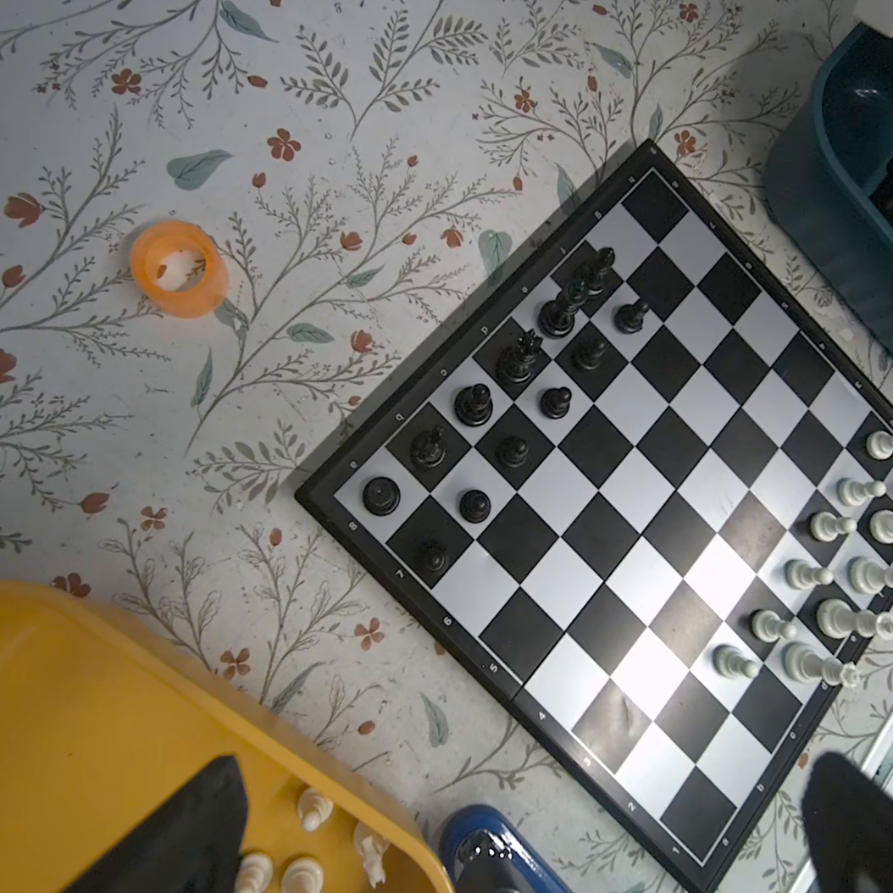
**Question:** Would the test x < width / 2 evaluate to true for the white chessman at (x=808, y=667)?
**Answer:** no

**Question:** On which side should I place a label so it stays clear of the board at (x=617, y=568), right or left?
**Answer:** left

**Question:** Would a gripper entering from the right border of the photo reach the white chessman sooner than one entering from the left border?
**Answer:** yes

